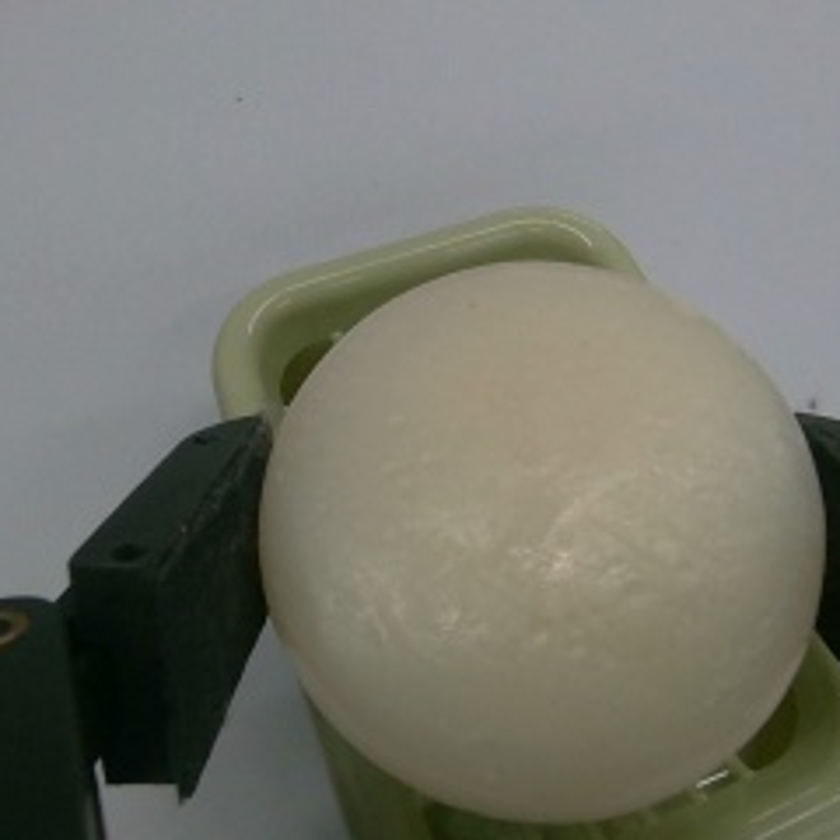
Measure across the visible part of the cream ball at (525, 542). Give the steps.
Physical span ≈ 6.0 cm
Endpoints: (264, 542), (820, 542)
Span in the image = 820 − 264 = 556 px
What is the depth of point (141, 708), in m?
0.068
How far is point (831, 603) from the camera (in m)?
0.088
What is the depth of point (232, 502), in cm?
8.1
